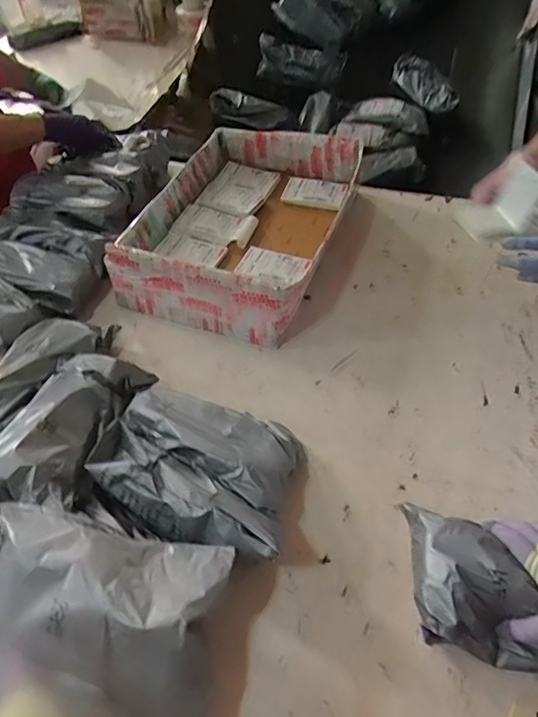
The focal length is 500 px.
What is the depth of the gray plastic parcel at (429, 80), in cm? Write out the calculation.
Edges: (395, 61), (455, 108)
True span: about 20.6 cm
Apparent span = sqrt((455 - 395)^2 + (108 - 61)^2) = 76 px
Depth = focal length * true span / apparent span = 500 * 20.6 / 76 = 135.5 cm
